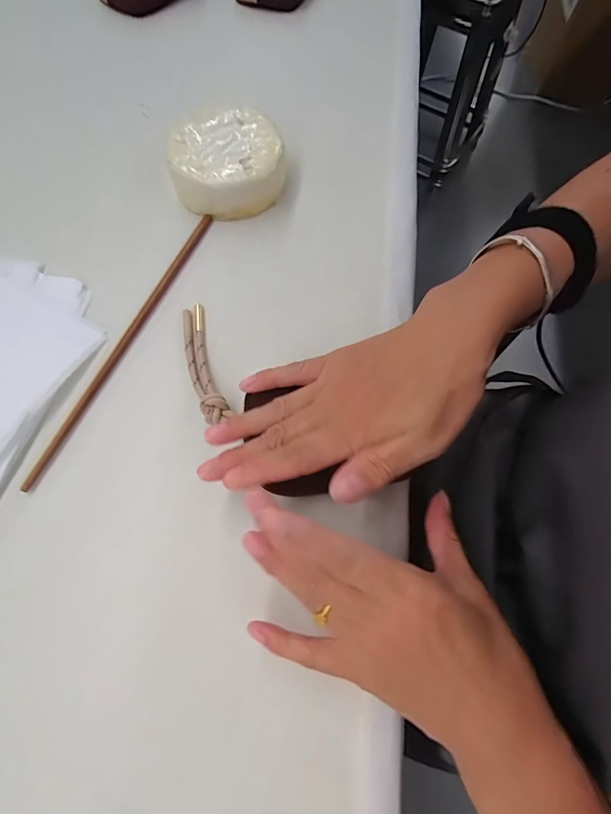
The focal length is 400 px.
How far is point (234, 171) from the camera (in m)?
0.32
